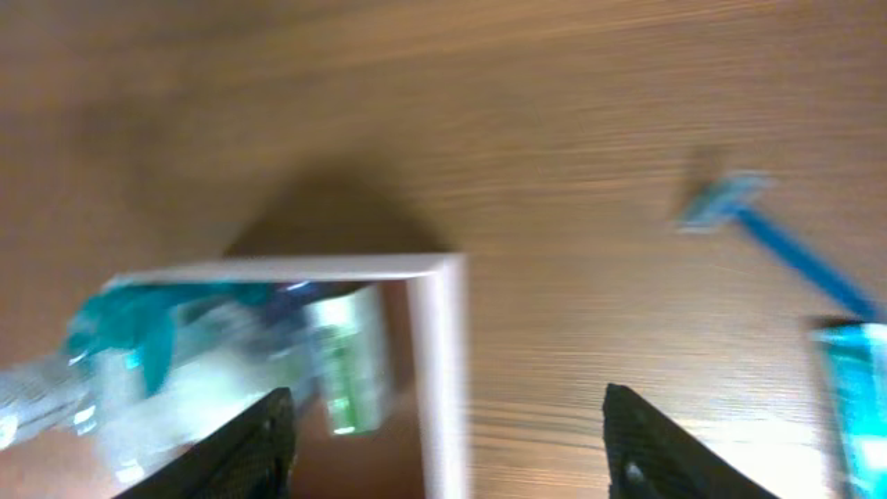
Operator: Looking at this frame, should the TCP go left to align with the blue razor?
Robot: No.
Operator: Along the approach direction, how far is the blue razor past the fingertips? Roughly is fine.
Robot: 185 mm.
